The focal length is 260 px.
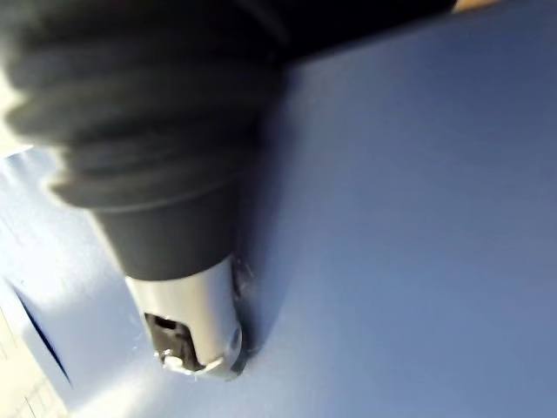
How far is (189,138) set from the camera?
6.1 cm

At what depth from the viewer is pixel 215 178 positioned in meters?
0.067

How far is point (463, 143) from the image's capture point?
0.208ft

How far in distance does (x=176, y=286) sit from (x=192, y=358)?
3.5cm

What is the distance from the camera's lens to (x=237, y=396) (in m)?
0.160

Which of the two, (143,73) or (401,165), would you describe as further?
(401,165)

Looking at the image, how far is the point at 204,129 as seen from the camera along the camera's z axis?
0.062 metres

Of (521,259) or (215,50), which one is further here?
(521,259)

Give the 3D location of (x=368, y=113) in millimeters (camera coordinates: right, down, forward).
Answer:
(27, -29, 72)

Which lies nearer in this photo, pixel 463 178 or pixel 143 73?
pixel 143 73

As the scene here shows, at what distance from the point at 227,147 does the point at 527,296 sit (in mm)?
103

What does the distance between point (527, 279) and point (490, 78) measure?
0.061 m

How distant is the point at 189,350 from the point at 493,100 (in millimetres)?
117

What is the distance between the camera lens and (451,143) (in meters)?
0.063

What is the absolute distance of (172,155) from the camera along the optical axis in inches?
2.41

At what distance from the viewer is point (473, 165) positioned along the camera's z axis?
6.5cm

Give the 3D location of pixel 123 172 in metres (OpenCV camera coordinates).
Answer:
(-0.036, -0.011, 0.063)

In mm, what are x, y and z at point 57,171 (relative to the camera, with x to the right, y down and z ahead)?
(-58, -13, 70)

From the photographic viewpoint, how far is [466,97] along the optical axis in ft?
0.219

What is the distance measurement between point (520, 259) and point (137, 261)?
0.114 meters

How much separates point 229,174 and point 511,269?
0.095m
